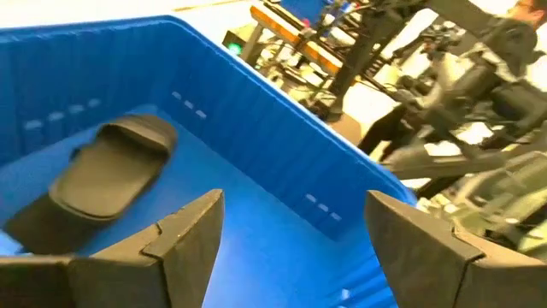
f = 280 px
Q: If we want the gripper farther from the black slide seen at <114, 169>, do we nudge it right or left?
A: right
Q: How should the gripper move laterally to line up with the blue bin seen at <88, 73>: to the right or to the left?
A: left
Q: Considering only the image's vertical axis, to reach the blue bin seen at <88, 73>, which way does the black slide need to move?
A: up
